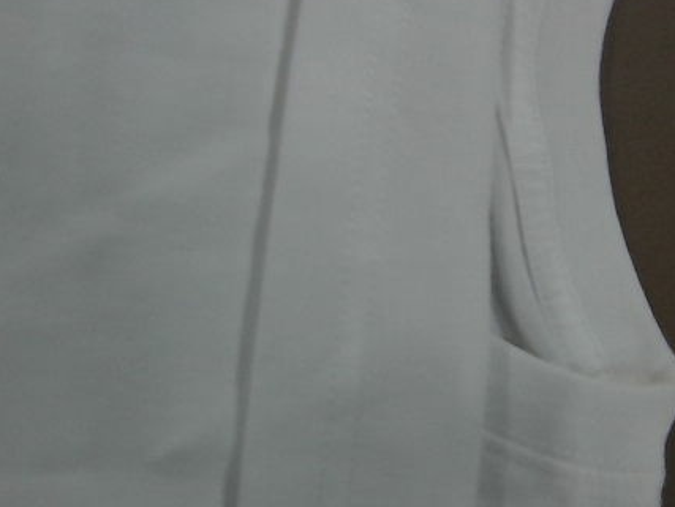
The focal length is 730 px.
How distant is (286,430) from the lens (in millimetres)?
150

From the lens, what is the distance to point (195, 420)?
0.147 metres

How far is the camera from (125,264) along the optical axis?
0.146 metres

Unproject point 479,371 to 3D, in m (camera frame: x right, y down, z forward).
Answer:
(0.032, 0.026, 0.162)

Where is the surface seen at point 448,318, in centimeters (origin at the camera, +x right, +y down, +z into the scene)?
(2.4, 1.4, 16.1)

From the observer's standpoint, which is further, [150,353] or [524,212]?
[524,212]

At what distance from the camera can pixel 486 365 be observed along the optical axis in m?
0.162

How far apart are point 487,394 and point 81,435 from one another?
84 mm

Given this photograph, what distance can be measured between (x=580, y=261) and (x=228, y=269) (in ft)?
0.268

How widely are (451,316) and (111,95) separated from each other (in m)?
0.085

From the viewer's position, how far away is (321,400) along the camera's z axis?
15.3 centimetres

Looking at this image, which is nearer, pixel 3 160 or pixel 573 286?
pixel 3 160

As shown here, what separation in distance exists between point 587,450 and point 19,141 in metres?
0.137

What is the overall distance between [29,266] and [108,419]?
0.033m

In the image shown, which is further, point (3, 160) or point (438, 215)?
point (438, 215)

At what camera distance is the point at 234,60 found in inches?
6.06

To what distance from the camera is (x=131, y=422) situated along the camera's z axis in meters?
0.145

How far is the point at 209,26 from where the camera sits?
15.3cm

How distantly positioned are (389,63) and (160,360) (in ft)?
0.263

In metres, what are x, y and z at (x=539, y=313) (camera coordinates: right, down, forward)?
(0.046, 0.014, 0.166)

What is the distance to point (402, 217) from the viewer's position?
160mm
